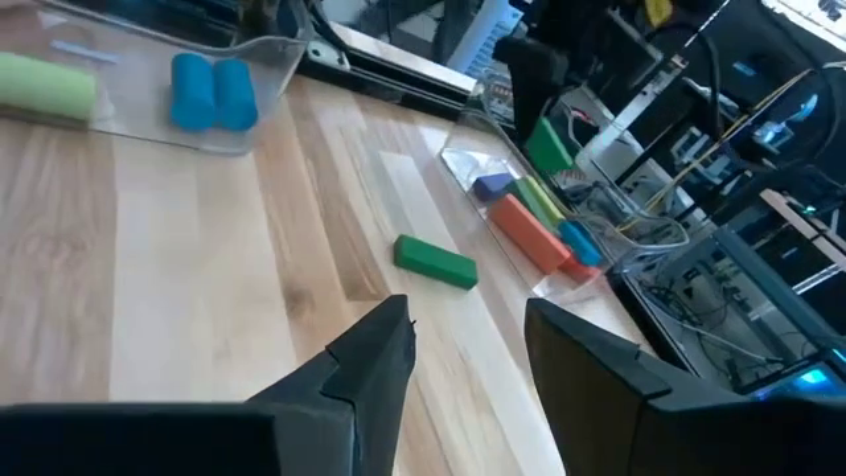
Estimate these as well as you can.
When passing the green cylinder at (45, 87) over to the blue block at (489, 185), does the object travel leftward in the photo?
Answer:
No.
Pulling a blind down over this picture from the top, which disappears first: the blue block at (489, 185) or the green cylinder at (45, 87)?
Answer:
The green cylinder.
If a depth map placed the blue block at (489, 185) at the distance where the green cylinder at (45, 87) really is, would the mapped distance for the blue block at (489, 185) be too high or too low?
Answer:
Too low.
With equal real widths, which would appear wider in the image: the blue block at (489, 185) or the green cylinder at (45, 87)?
Answer:
The green cylinder.
If a tool must reach the blue block at (489, 185) from the side not facing the green cylinder at (45, 87), is that left or right, from the camera's view?
Answer:
Right.
